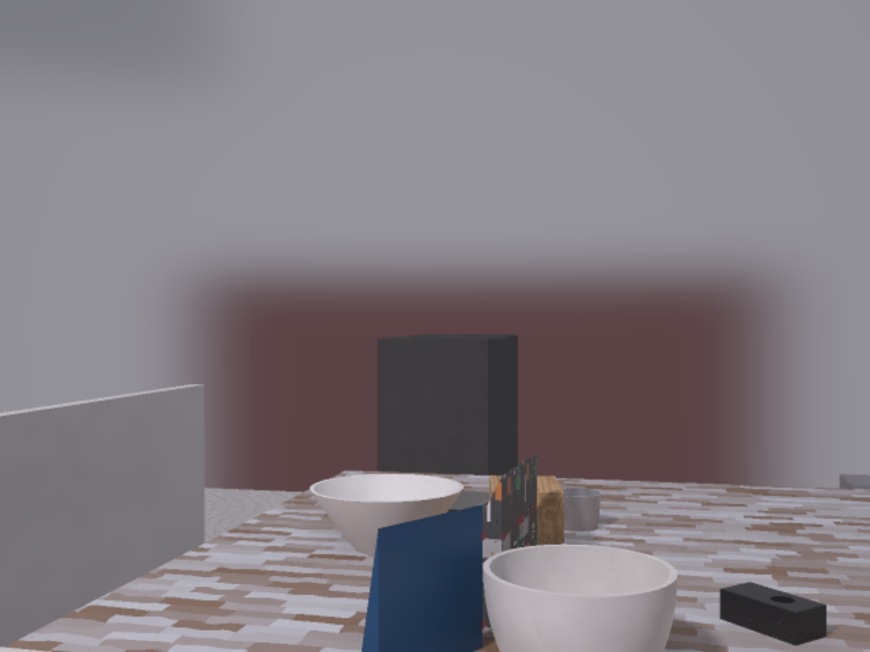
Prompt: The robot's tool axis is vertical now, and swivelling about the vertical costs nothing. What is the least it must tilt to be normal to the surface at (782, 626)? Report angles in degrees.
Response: Approx. 90°

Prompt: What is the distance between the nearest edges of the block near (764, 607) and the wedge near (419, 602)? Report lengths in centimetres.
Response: Approx. 17.4 centimetres

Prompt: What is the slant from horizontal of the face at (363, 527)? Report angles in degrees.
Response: Approx. 53°

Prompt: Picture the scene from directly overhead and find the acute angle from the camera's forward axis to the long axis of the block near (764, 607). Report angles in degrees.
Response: Approx. 31°

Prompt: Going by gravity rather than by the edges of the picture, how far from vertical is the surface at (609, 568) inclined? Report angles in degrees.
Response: Approx. 5°

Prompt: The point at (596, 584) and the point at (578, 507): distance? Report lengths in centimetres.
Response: Approx. 30.1 centimetres

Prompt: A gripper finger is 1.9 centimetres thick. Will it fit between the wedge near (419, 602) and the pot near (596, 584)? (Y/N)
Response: N

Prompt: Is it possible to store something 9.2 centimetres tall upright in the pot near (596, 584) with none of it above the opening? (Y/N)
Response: N

